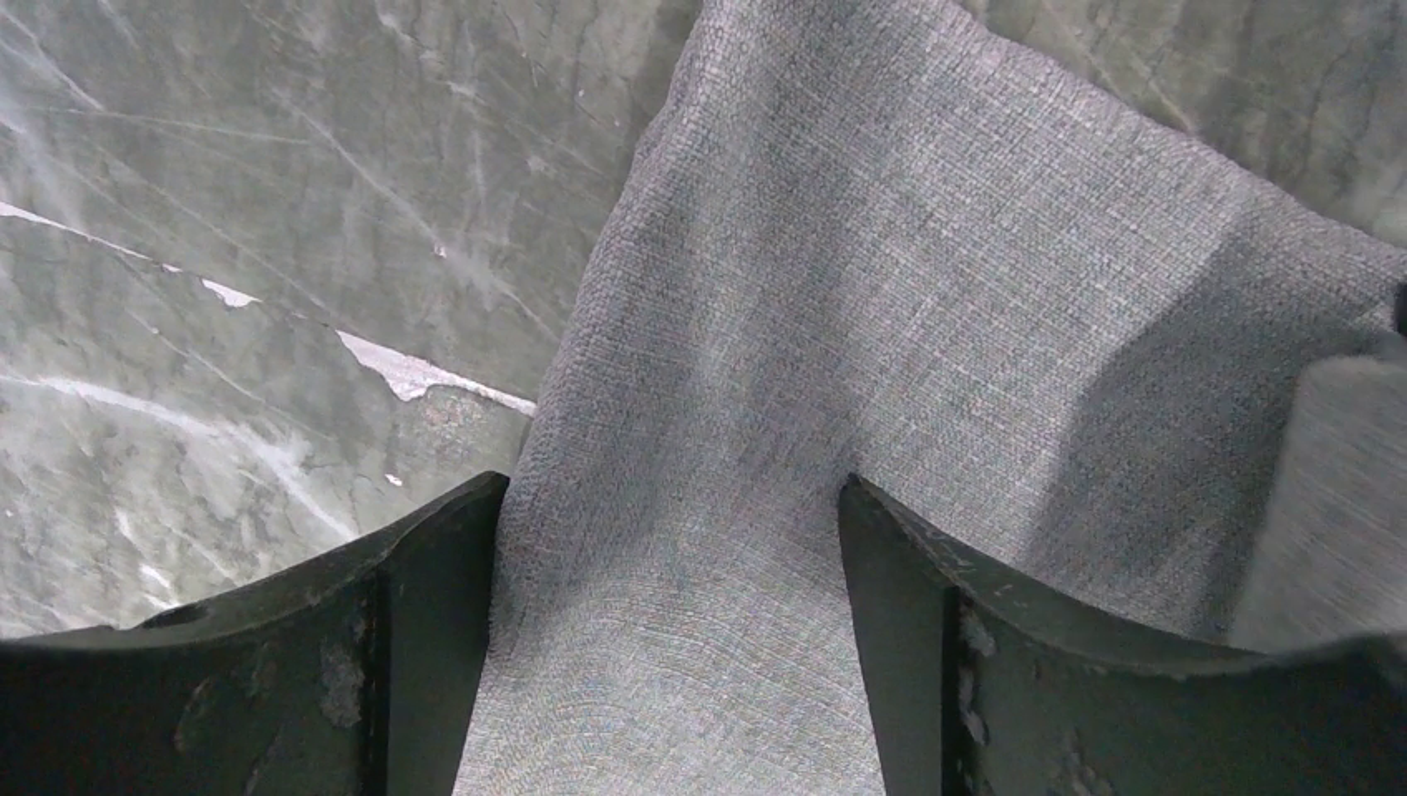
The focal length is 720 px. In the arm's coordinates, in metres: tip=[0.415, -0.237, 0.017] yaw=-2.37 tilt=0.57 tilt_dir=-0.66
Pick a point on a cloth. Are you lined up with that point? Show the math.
Cloth: at (944, 289)
Spot straight below the gripper: (672, 486)
Offset right in the picture ≈ 0.050 m
Offset up in the picture ≈ 0.042 m
Picture right, in the arm's axes = (cos(yaw), sin(yaw)) = (cos(-2.37), sin(-2.37)) = (-0.717, -0.697)
Picture up, in the arm's axes = (-sin(yaw), cos(yaw)) = (0.697, -0.717)
Move = offset right * picture right + offset up * picture up = 0.050 * (-0.717, -0.697) + 0.042 * (0.697, -0.717) = (-0.007, -0.065) m
New position = tip + move = (0.415, -0.237) + (-0.007, -0.065) = (0.408, -0.302) m
Length of the move = sqrt((-0.007)^2 + (-0.065)^2) = 0.065 m
Lined up (within 0.02 m)? 0.065 >= 0.02, so no
